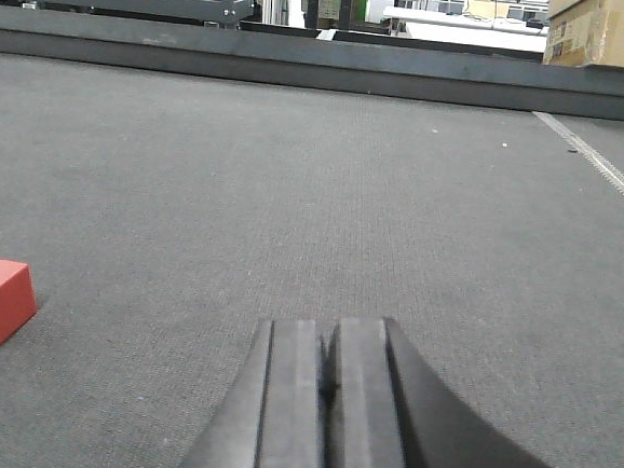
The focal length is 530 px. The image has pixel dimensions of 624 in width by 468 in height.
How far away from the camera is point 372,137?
0.697 meters

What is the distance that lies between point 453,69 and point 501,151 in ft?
0.798

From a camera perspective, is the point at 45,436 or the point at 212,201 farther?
the point at 212,201

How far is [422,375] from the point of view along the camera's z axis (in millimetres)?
94

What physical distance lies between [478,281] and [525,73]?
590 millimetres

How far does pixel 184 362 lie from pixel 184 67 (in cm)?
71.9

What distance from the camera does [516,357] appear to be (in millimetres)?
331

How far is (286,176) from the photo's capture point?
0.556 metres

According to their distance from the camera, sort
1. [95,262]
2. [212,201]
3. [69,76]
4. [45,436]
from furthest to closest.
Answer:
1. [69,76]
2. [212,201]
3. [95,262]
4. [45,436]

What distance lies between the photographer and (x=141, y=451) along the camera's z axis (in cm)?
25.0

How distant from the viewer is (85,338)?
0.314 metres

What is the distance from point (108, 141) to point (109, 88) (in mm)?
232

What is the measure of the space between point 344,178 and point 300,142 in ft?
0.386

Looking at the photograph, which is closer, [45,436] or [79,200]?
[45,436]

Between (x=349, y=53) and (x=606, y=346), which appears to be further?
(x=349, y=53)

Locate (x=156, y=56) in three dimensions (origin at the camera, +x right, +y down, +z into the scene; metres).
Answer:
(-0.265, -0.302, 0.902)

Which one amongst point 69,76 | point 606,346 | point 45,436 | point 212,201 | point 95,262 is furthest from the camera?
point 69,76

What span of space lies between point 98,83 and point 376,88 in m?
0.441

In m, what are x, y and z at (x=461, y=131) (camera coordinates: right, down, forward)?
(0.214, -0.148, 0.754)

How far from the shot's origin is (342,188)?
1.773 feet

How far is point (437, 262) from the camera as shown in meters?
0.425

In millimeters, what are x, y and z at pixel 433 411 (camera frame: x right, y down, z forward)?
(18, 27, 82)

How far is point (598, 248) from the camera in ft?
1.545
